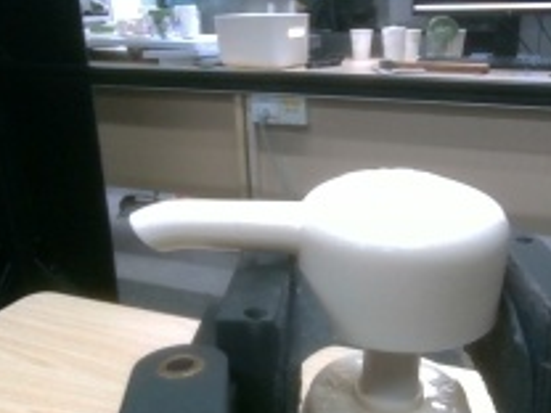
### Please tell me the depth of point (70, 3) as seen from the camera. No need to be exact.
129 cm

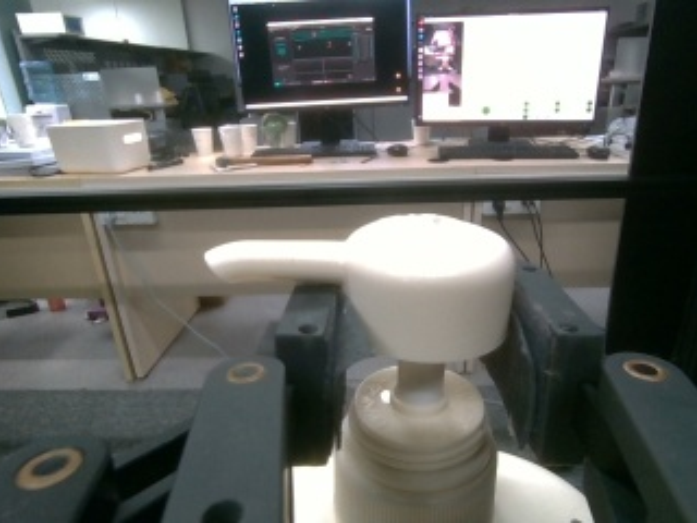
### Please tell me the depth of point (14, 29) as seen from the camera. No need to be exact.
432 cm

